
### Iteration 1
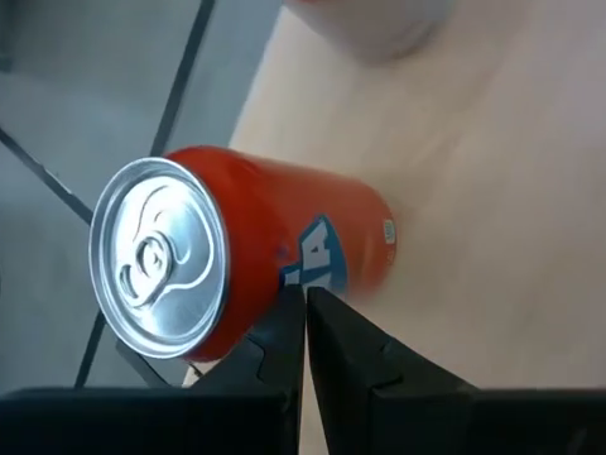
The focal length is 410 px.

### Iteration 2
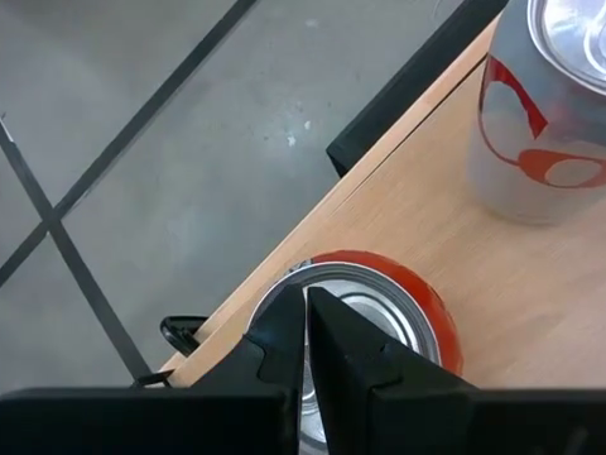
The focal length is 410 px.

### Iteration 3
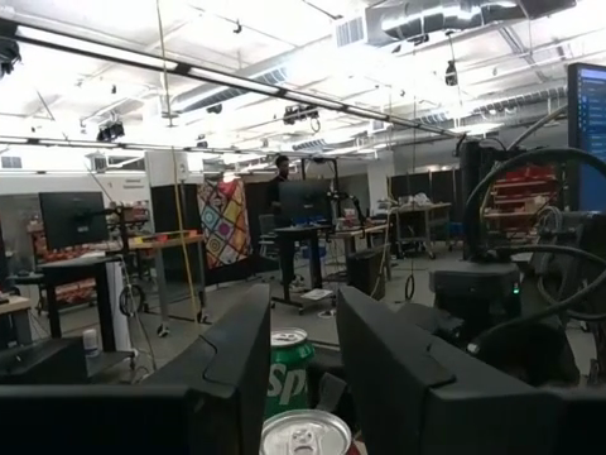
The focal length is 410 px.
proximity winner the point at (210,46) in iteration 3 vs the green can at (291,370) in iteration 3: the green can at (291,370) in iteration 3
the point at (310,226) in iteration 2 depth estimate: 258 millimeters

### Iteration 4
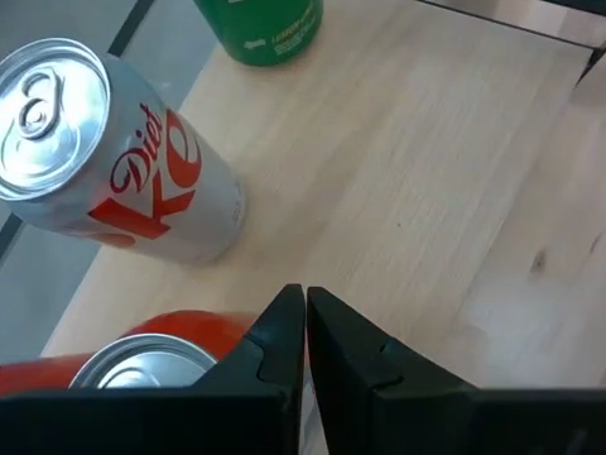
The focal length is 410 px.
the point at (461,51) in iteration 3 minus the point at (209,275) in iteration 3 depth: -896 millimeters
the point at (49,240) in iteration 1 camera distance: 2086 millimeters
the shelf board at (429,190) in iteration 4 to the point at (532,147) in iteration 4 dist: 52 millimeters
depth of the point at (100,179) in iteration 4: 118 millimeters
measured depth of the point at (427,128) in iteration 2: 238 millimeters
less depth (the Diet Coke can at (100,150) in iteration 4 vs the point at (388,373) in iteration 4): the point at (388,373) in iteration 4
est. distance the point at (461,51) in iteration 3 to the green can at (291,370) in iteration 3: 5313 millimeters
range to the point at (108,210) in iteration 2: 1529 millimeters
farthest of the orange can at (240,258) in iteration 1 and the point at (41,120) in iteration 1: the point at (41,120) in iteration 1
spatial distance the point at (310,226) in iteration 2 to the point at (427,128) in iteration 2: 89 millimeters
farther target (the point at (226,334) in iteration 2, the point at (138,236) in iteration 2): the point at (138,236) in iteration 2
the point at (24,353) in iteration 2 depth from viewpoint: 1540 millimeters
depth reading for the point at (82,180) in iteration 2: 1593 millimeters
